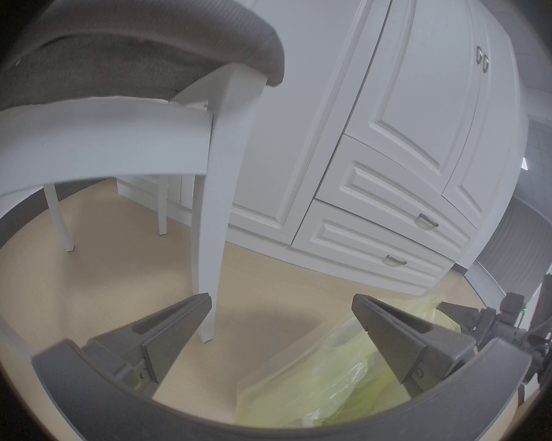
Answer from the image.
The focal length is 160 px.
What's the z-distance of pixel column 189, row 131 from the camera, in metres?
0.073 m

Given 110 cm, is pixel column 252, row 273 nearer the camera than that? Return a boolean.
true

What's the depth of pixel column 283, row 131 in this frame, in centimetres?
35.1 cm

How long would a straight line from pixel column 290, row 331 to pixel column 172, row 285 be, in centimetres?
32.2 cm

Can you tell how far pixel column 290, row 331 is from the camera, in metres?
0.344 m

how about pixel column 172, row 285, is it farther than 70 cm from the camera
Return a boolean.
false

